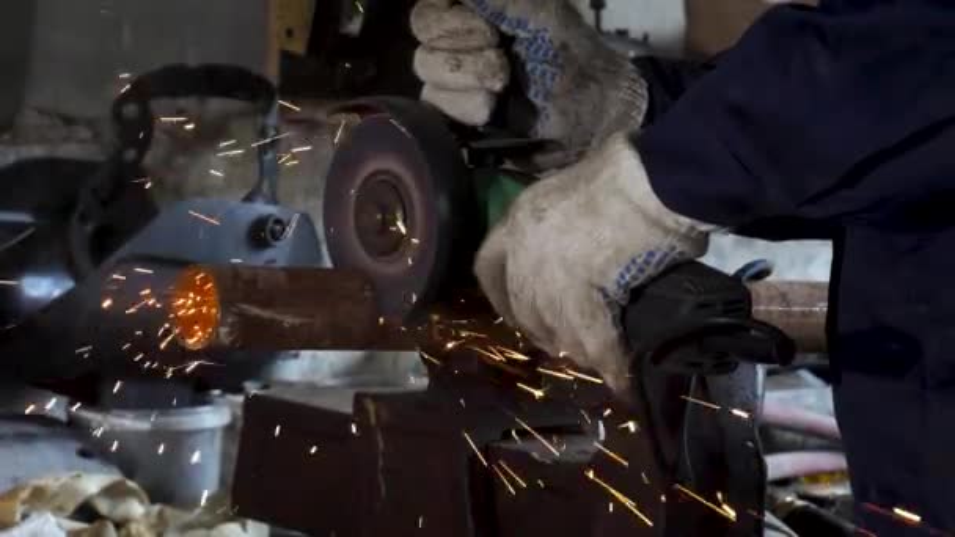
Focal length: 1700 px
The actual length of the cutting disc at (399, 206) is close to 0.17 meters.
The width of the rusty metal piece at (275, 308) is 0.06 meters.
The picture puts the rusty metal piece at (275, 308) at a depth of 1.30 meters.
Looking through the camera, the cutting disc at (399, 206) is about 1.33 meters away.
